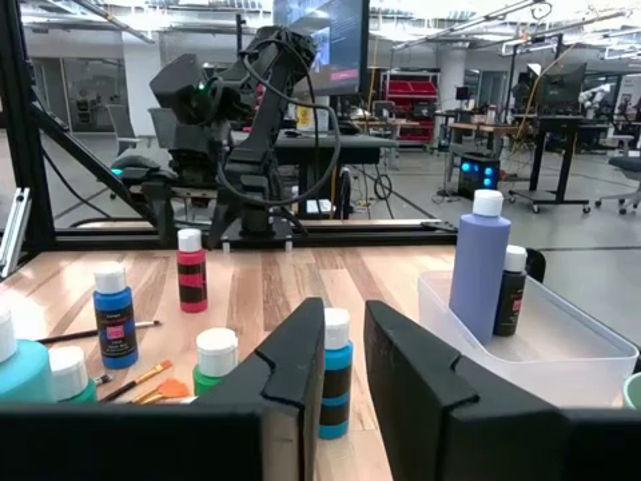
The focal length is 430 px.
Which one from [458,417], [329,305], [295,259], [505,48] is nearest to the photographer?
[458,417]

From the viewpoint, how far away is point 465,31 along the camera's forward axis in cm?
503.4

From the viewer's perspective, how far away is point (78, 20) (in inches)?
168.80

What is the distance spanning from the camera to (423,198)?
436.7 centimetres

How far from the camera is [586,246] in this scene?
357.6 centimetres

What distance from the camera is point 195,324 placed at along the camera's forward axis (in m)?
0.508

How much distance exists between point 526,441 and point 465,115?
5443mm

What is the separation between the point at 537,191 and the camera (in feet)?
16.227

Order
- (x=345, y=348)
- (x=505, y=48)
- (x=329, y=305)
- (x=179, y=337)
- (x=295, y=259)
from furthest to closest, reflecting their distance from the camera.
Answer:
1. (x=505, y=48)
2. (x=295, y=259)
3. (x=329, y=305)
4. (x=179, y=337)
5. (x=345, y=348)

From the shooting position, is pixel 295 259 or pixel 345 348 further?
pixel 295 259

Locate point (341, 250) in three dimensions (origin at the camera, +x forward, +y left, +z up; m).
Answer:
(0.781, -0.036, -0.018)

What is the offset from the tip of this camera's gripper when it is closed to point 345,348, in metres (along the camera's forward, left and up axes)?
(0.217, -0.012, -0.062)

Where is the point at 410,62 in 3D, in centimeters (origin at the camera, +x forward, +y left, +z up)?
(518.2, -106.3, 211.6)

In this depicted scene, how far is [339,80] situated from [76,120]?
4485 mm

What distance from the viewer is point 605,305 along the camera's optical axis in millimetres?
2598

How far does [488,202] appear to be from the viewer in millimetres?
410

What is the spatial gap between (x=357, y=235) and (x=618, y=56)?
578.2 centimetres

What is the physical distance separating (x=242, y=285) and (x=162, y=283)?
11.6 cm

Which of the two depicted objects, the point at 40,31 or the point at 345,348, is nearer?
the point at 345,348

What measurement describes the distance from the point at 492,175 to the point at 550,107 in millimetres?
819

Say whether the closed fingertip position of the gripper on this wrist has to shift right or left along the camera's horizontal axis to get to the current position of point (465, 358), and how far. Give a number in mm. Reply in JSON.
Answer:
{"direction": "right", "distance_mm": 18}

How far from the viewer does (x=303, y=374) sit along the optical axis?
6.7cm

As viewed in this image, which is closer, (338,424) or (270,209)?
(338,424)

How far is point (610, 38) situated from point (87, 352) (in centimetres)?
623.9

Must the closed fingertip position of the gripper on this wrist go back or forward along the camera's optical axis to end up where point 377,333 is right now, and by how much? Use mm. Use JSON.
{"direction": "back", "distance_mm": 19}

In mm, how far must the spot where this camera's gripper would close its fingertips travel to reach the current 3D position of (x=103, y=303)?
356

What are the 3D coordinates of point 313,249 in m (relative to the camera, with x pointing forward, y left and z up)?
(0.776, 0.014, -0.016)
